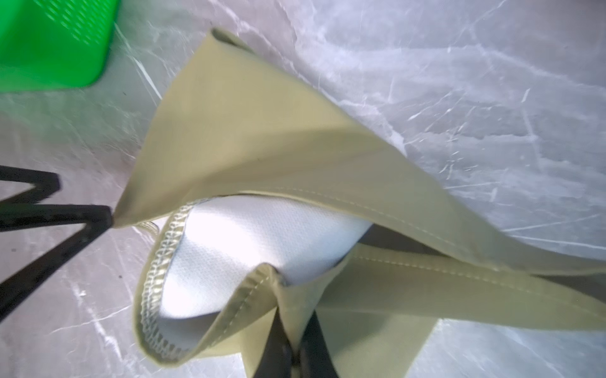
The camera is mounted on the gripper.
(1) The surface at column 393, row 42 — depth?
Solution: ~20.7 centimetres
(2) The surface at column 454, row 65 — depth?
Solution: ~19.2 centimetres
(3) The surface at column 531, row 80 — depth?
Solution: ~17.7 centimetres
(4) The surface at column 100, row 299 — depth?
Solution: ~23.3 centimetres
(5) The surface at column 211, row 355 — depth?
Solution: ~19.5 centimetres
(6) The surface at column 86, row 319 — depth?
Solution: ~23.4 centimetres
